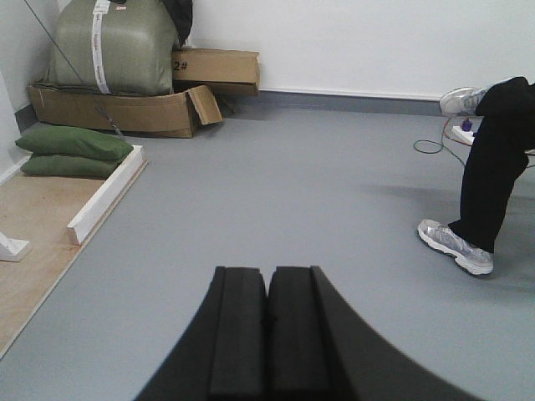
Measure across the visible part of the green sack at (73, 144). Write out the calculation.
Actual span: about 12.3 cm
Edges: (73, 154), (75, 128)
Span in the image = sqrt((75 - 73)^2 + (154 - 128)^2) = 26 px
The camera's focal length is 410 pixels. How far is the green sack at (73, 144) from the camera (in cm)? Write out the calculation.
Depth = focal length * actual span / span in the image = 410 * 12.3 / 26 = 194.0 cm
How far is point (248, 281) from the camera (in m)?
0.119
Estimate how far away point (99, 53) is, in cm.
211.4
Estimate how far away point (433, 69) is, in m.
2.524
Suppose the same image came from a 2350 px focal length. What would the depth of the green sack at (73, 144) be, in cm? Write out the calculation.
Depth = focal length * actual span / span in the image = 2350 * 12.3 / 26 = 1111.7 cm
